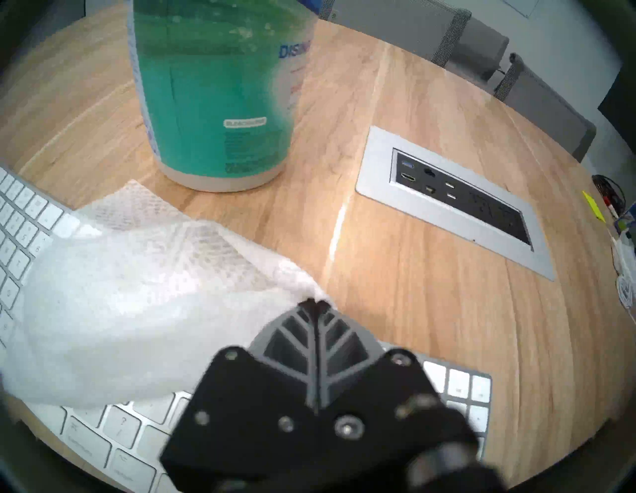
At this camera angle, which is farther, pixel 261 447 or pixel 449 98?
pixel 449 98

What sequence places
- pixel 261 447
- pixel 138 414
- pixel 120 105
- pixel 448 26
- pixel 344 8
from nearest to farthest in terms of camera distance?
pixel 261 447, pixel 138 414, pixel 120 105, pixel 448 26, pixel 344 8

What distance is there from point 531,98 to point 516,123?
0.227m

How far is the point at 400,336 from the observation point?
14.7cm

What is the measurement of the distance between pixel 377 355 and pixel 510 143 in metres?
0.528

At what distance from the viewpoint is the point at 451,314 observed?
165mm

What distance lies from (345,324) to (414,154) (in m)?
0.239

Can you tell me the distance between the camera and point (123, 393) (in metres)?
0.091

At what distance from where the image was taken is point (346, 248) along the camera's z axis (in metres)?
0.173

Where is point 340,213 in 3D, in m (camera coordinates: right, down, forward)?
(0.020, -0.021, 0.189)

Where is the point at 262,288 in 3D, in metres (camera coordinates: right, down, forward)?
(-0.029, 0.026, 0.133)

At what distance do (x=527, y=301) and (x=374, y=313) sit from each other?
0.537 feet

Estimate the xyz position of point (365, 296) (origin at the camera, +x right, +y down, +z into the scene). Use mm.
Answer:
(34, 36, 157)

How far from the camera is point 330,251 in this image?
0.551ft

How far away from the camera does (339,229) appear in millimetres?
181

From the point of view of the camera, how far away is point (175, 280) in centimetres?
12.8

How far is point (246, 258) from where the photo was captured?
5.65 inches

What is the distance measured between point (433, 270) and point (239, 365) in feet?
0.540

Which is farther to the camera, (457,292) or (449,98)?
(449,98)

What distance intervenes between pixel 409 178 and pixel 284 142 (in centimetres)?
13.6

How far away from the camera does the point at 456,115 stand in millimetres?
379

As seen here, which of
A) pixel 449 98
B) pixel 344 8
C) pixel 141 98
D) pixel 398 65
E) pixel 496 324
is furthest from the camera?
pixel 344 8
